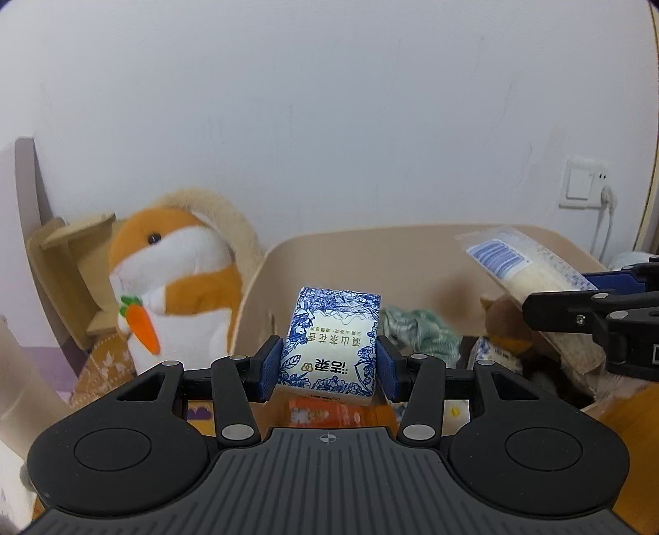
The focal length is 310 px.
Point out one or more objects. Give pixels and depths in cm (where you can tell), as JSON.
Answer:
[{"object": "beige container", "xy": [370, 247], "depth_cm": 28.1}, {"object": "wooden stand", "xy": [62, 263]}, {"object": "orange-and-white hamster plush", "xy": [173, 280], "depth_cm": 21.0}, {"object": "clear plastic packet", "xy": [522, 263]}, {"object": "brown plush toy", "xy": [503, 320], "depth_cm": 21.9}, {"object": "blue-and-white floral tissue pack", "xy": [331, 349], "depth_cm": 14.1}]

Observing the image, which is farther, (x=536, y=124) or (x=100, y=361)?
(x=536, y=124)

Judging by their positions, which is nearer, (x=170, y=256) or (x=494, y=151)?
(x=170, y=256)

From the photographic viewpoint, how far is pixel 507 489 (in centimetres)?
3.8

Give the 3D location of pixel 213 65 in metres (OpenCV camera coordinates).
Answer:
(-0.126, -0.221, 0.262)

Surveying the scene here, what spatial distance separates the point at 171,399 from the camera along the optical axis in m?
0.069

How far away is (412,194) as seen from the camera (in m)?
0.373

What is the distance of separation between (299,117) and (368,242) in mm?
161

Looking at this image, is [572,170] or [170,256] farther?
[572,170]

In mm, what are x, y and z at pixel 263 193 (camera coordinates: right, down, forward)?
(-78, -90, 349)

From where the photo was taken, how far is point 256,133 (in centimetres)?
31.2

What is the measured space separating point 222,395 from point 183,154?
319 millimetres

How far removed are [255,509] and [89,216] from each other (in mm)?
440

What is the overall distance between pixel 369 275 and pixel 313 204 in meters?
0.123

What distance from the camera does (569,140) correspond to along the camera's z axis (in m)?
0.346

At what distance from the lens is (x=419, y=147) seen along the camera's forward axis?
1.119ft

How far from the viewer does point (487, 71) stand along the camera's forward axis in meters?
0.292

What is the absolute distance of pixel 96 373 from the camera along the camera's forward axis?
0.278 m
